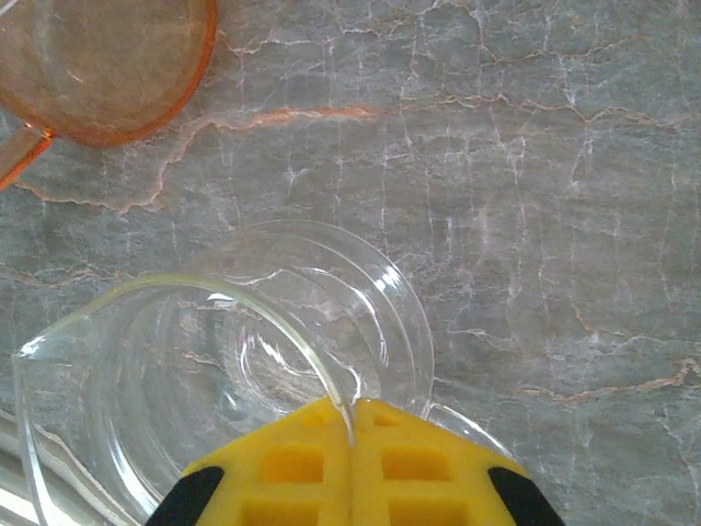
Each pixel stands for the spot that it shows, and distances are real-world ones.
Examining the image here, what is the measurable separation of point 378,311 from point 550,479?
0.096 m

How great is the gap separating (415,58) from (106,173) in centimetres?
14.5

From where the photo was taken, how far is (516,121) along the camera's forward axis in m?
0.163

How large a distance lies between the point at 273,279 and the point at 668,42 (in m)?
0.175

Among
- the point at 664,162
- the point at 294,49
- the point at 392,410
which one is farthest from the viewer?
the point at 294,49

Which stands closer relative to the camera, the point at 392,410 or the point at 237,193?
the point at 392,410

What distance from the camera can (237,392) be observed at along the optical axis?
0.190m

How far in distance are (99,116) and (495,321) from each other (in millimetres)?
195

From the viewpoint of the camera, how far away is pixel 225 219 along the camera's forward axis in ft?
0.610

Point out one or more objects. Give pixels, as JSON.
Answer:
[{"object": "empty clear glass dripper", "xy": [219, 351]}]

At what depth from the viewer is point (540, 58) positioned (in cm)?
16.0

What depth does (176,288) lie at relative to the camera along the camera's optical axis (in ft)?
0.629

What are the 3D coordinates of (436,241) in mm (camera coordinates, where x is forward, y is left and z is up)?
(172, -33, 7)

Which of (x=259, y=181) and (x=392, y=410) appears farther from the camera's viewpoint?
(x=259, y=181)

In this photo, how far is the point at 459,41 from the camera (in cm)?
16.5

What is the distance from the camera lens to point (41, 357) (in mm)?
210

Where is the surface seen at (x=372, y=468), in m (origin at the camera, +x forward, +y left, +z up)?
(0.063, -0.003, -0.031)

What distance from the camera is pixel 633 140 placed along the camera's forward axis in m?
0.157
